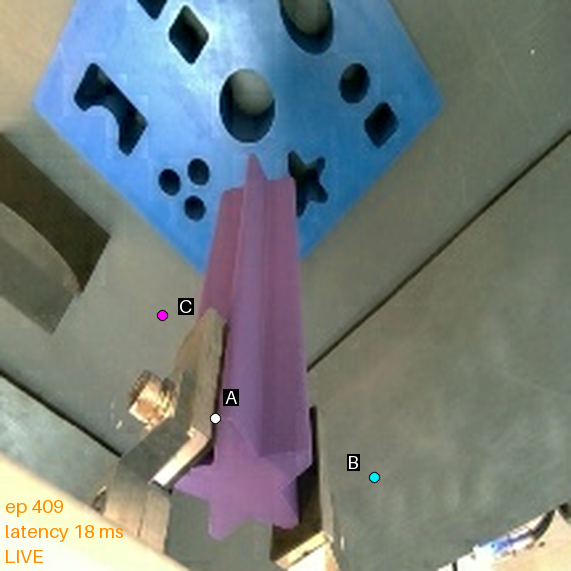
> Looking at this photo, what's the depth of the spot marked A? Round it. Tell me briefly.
I'd estimate 5 in.
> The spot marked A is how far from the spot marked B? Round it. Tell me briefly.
roughly 15 in
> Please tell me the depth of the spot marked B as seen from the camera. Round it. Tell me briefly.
I'd say 18 in.
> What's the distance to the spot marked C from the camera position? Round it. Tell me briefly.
Roughly 19 in.
